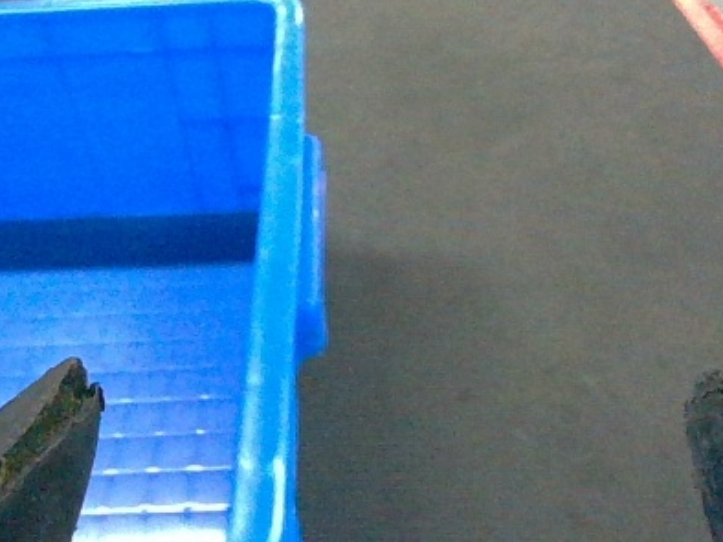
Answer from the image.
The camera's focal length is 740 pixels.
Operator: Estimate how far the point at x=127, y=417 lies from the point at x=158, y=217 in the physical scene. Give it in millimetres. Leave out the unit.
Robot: 150
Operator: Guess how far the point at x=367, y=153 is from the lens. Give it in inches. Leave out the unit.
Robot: 22.7
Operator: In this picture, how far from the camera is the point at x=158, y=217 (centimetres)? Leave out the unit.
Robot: 48.9
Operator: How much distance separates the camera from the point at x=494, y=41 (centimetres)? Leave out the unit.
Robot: 71.3
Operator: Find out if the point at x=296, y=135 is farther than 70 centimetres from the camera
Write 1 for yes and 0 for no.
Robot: 0
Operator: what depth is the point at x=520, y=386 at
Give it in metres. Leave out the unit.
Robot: 0.420
